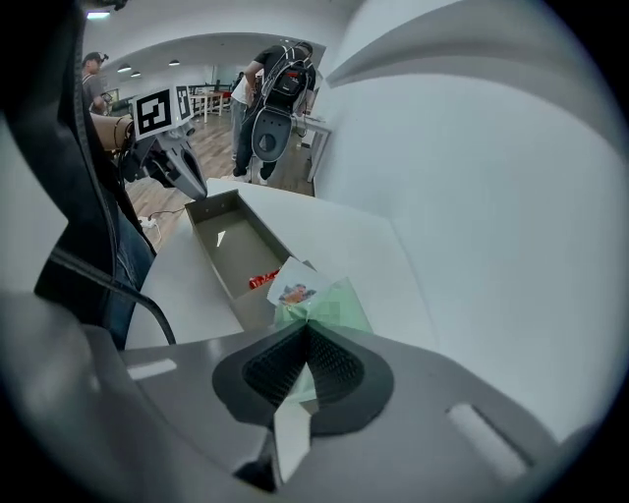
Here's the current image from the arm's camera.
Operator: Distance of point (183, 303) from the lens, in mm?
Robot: Point (183, 303) sits about 181 mm away.
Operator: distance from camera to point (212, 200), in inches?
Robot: It's about 9.9 in away.
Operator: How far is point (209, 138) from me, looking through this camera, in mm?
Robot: Roughly 2163 mm from the viewpoint.
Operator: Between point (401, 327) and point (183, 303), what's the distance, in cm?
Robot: About 40.6 cm apart.
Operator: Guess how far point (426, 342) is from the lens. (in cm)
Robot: Roughly 25.4 cm.
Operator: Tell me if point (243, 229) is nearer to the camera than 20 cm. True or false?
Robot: False.
